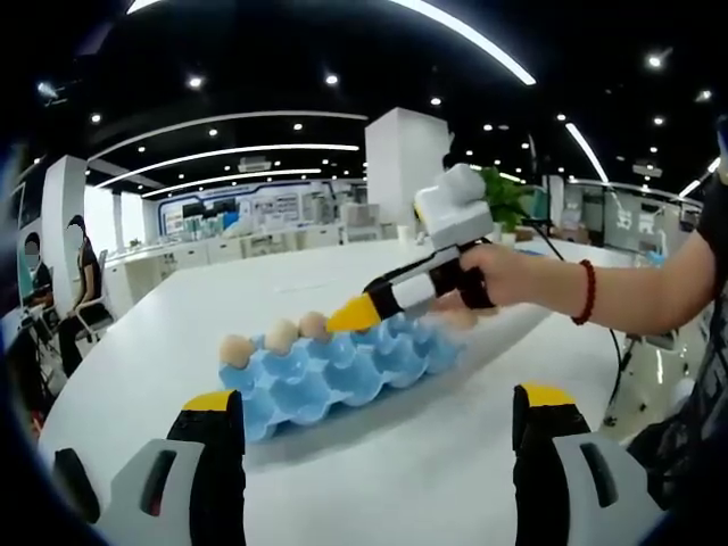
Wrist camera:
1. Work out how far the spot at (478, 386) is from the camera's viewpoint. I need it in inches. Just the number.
8.5
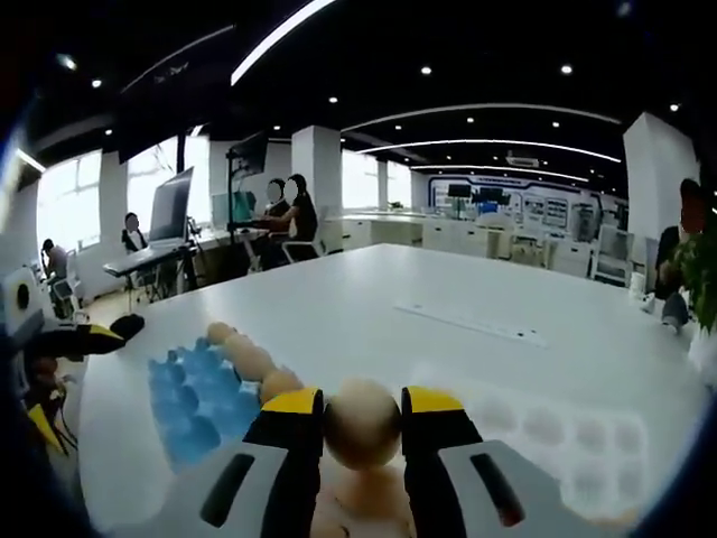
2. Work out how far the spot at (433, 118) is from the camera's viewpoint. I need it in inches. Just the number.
154.3
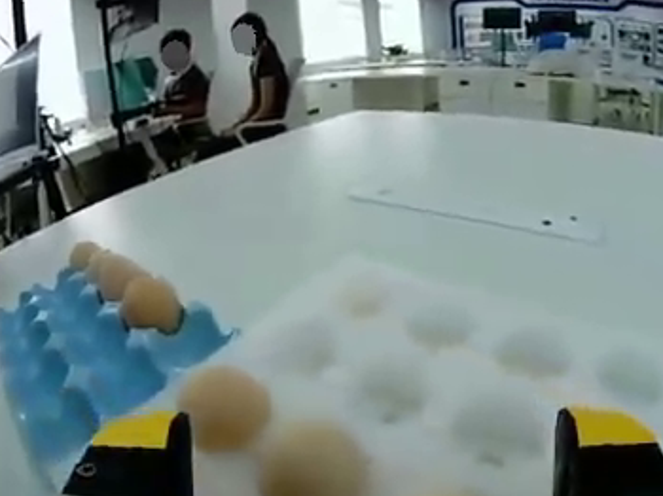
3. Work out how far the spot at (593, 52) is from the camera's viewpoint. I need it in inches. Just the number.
89.7
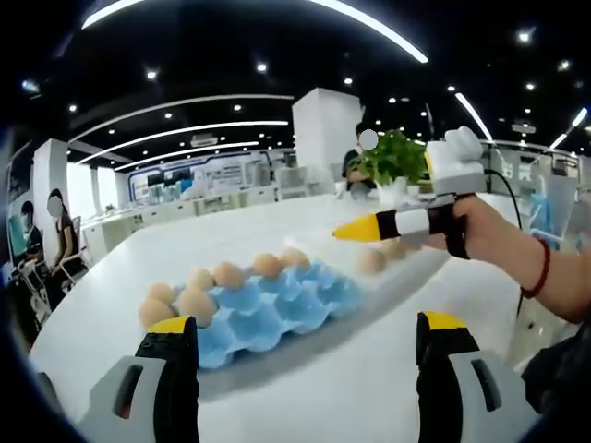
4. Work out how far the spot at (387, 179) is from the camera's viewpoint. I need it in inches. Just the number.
30.4
